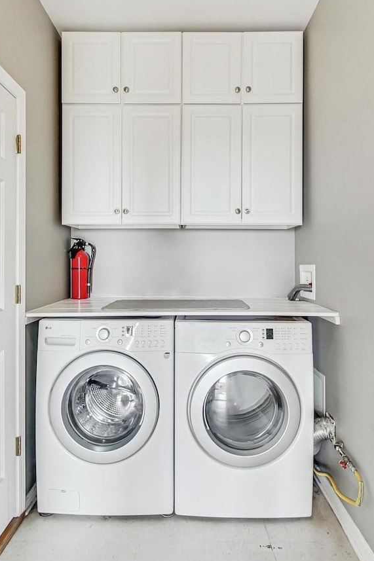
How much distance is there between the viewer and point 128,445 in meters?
1.64

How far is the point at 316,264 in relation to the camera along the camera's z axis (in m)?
2.03

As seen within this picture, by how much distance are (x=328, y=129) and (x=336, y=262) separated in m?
0.67

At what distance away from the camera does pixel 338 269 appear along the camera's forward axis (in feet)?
5.68

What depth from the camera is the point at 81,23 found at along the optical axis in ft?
6.82

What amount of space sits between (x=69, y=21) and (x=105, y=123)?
1.93 feet

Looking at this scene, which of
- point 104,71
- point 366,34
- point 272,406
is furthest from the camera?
point 104,71

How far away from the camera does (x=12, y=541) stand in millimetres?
1548

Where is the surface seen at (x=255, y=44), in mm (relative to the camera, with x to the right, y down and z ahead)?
(384, -1335, 2097)

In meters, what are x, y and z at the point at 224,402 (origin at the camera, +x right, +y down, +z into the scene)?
(0.18, 0.58, 1.73)

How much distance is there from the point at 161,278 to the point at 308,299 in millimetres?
935

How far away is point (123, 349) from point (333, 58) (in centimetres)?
169

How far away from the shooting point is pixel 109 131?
2.11m

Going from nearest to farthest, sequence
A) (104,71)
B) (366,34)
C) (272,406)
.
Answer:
(366,34) → (272,406) → (104,71)

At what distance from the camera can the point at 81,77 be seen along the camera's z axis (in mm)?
2095

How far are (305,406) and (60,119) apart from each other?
2085mm

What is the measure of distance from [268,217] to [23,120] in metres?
1.36

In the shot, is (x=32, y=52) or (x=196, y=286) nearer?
(x=32, y=52)

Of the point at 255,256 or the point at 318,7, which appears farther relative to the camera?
the point at 255,256

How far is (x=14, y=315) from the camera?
1652 mm

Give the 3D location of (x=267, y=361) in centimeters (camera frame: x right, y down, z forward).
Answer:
(37, 38, 169)

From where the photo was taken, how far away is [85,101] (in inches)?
82.4
